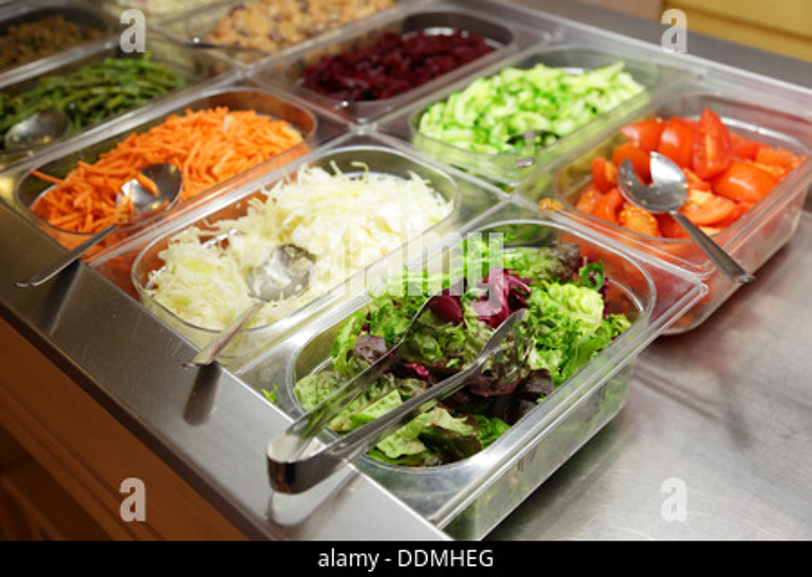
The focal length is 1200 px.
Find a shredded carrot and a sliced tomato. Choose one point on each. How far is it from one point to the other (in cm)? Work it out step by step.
Shredded carrot: at (165, 143), depth ≈ 107.0 cm
Sliced tomato: at (711, 146), depth ≈ 99.2 cm
Gap across the image ≈ 46.6 cm
Depth gap = 107.0 - 99.2 = 7.8 cm
Straight-line distance = sqrt(gap across the image^2 + depth gap^2) = sqrt(46.6^2 + 7.8^2) = 47.2 cm
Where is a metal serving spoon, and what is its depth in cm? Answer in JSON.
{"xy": [139, 211], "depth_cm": 99.7}
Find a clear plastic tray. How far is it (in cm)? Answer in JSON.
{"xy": [535, 431], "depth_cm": 73.6}
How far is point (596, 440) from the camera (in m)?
0.828
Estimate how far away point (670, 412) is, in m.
0.845
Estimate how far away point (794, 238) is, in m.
1.000
